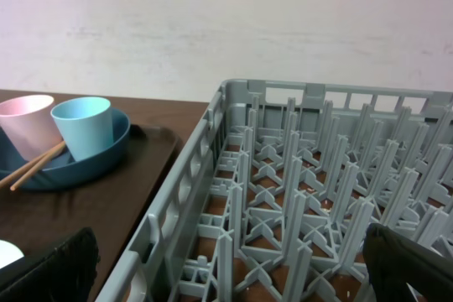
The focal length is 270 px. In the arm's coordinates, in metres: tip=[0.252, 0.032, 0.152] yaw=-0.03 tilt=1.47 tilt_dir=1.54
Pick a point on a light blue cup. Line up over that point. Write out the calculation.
Light blue cup: at (91, 138)
Going straight down, the gripper lands: below the image
Error right in the image ≈ -0.183 m
Error up in the image ≈ 0.256 m
Image right, in the arm's axes = (cos(yaw), sin(yaw)) = (cos(-0.03), sin(-0.03)) = (1.000, -0.030)
Image up, in the arm's axes = (-sin(yaw), cos(yaw)) = (0.030, 1.000)
Move = error right × image right + error up × image up = -0.183 × (1.000, -0.030) + 0.256 × (0.030, 1.000) = (-0.175, 0.261) m
Goal = tip + move = (0.252, 0.032) + (-0.175, 0.261) = (0.077, 0.293) m
Length of the move = √((-0.175)² + 0.261²) = 0.314 m
Lined up before the move (within 0.02 m)? 0.314 ≥ 0.02, so no
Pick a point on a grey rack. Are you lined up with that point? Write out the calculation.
Grey rack: at (315, 183)
Going straight down, the gripper lands: below the image
Error right in the image ≈ 0.117 m
Error up in the image ≈ 0.229 m
Image right, in the arm's axes = (cos(yaw), sin(yaw)) = (cos(-0.03), sin(-0.03)) = (1.000, -0.030)
Image up, in the arm's axes = (-sin(yaw), cos(yaw)) = (0.030, 1.000)
Move = error right × image right + error up × image up = 0.117 × (1.000, -0.030) + 0.229 × (0.030, 1.000) = (0.124, 0.225) m
Goal = tip + move = (0.252, 0.032) + (0.124, 0.225) = (0.376, 0.257) m
Length of the move = √(0.124² + 0.225²) = 0.257 m
Lined up (within 0.02 m)? 0.257 ≥ 0.02, so no
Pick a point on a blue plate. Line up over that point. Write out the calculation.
Blue plate: at (65, 173)
Going straight down, the gripper lands: below the image
Error right in the image ≈ -0.201 m
Error up in the image ≈ 0.210 m
Image right, in the arm's axes = (cos(yaw), sin(yaw)) = (cos(-0.03), sin(-0.03)) = (1.000, -0.030)
Image up, in the arm's axes = (-sin(yaw), cos(yaw)) = (0.030, 1.000)
Move = error right × image right + error up × image up = -0.201 × (1.000, -0.030) + 0.210 × (0.030, 1.000) = (-0.195, 0.216) m
Goal = tip + move = (0.252, 0.032) + (-0.195, 0.216) = (0.057, 0.248) m
Length of the move = √((-0.195)² + 0.216²) = 0.291 m
Lined up before the move (within 0.02 m)? 0.291 ≥ 0.02, so no
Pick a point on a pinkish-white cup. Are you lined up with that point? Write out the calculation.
Pinkish-white cup: at (22, 114)
Going straight down, the gripper lands: below the image
Error right in the image ≈ -0.267 m
Error up in the image ≈ 0.259 m
Image right, in the arm's axes = (cos(yaw), sin(yaw)) = (cos(-0.03), sin(-0.03)) = (1.000, -0.030)
Image up, in the arm's axes = (-sin(yaw), cos(yaw)) = (0.030, 1.000)
Move = error right × image right + error up × image up = -0.267 × (1.000, -0.030) + 0.259 × (0.030, 1.000) = (-0.259, 0.267) m
Goal = tip + move = (0.252, 0.032) + (-0.259, 0.267) = (-0.007, 0.299) m
Length of the move = √((-0.259)² + 0.267²) = 0.372 m
Lined up (within 0.02 m)? 0.372 ≥ 0.02, so no
